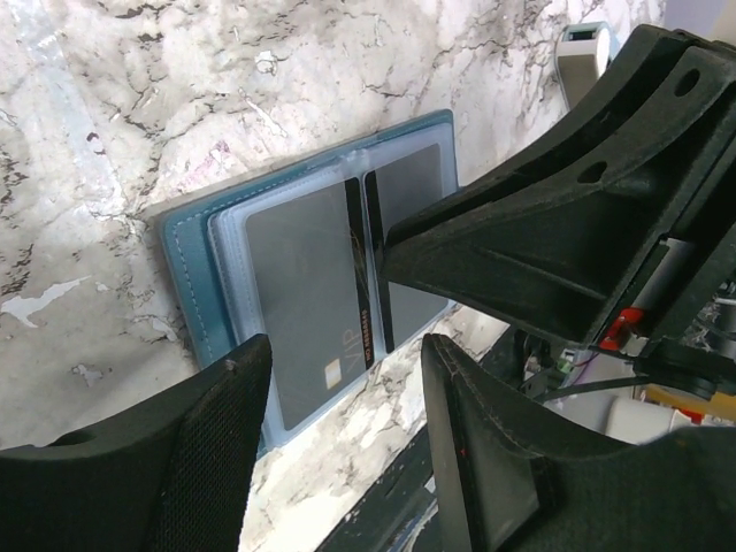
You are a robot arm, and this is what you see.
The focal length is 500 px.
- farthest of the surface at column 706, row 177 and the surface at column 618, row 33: The surface at column 618, row 33
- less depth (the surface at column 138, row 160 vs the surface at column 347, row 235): The surface at column 138, row 160
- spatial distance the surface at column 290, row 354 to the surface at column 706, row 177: 0.144 m
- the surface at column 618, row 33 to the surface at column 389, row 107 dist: 0.311 m
